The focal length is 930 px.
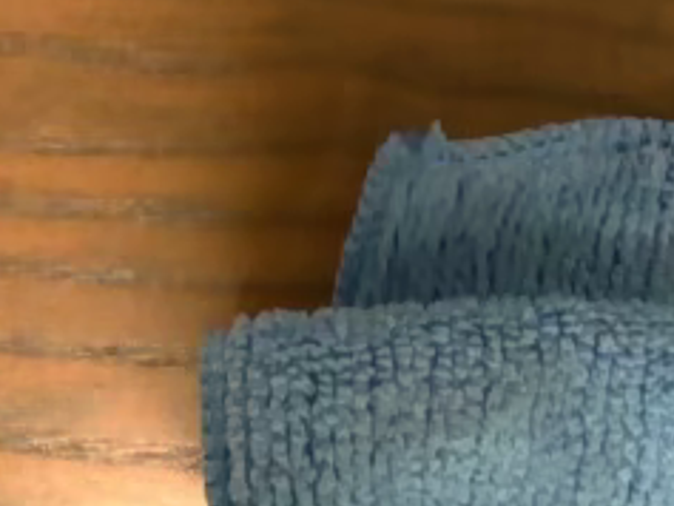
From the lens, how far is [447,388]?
0.123m

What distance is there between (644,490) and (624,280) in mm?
30

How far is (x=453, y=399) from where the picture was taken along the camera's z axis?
0.123 m

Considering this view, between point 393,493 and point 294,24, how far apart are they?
0.068 meters

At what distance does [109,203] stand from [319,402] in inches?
1.67

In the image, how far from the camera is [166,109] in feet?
0.449

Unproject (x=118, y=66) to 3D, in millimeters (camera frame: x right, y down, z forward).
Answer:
(-30, -26, 137)

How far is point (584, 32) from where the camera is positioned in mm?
135

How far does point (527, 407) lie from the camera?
123 mm

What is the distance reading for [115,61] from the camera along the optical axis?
13.7 centimetres

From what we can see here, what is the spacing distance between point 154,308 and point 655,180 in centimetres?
7.5

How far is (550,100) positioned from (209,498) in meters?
0.075

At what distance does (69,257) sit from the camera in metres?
0.138

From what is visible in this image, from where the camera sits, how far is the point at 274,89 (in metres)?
0.136

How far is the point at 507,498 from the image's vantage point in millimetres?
124

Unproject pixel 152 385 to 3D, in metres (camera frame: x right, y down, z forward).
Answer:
(-0.027, 0.020, 0.138)

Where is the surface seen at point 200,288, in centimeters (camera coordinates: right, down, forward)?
(-1.9, 0.5, 13.8)
